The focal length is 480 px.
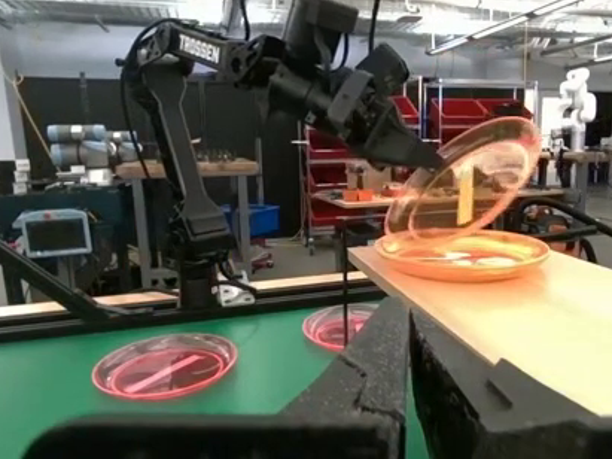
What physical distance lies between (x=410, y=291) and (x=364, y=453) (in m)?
0.336

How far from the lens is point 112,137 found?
2.786 meters

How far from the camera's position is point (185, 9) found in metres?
4.615

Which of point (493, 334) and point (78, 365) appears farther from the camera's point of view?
point (78, 365)

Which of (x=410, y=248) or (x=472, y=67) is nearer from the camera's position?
(x=410, y=248)

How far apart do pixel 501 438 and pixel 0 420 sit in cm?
55.8

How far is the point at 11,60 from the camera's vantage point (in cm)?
484.9

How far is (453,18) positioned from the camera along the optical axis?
476.8cm

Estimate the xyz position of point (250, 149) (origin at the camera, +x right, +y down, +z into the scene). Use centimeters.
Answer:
(-45.7, -68.2, 418.7)

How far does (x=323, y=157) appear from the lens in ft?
13.650

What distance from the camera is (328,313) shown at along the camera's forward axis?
703 millimetres

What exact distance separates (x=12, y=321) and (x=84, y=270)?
7.093ft

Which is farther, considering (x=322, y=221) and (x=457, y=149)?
(x=322, y=221)

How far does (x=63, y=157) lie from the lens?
8.365 feet

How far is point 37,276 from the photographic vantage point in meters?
0.673

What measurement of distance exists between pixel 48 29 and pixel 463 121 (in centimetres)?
406.7

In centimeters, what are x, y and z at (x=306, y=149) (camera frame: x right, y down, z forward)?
(1.2, -68.6, 417.2)

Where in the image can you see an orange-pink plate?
(462, 257)
